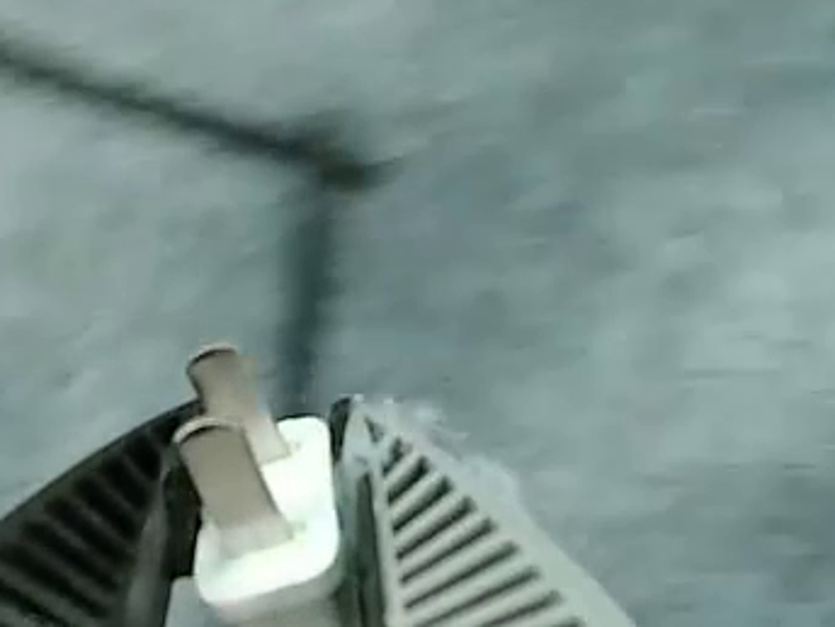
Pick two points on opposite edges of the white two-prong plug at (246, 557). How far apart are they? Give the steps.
Actual size ≈ 1.7 cm
Edges: (194, 565), (344, 545)
Size in pixels = √((344 - 194)² + (565 - 545)²) = 151 px
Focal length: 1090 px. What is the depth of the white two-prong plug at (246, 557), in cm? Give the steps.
Distance from the camera = focal length × actual size / size in pixels = 1090 × 1.7 / 151 = 12.3 cm
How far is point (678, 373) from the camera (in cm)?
22.4
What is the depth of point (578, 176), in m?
0.23
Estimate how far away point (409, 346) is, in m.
0.23
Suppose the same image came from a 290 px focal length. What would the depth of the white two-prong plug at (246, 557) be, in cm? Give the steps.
Distance from the camera = focal length × actual size / size in pixels = 290 × 1.7 / 151 = 3.3 cm
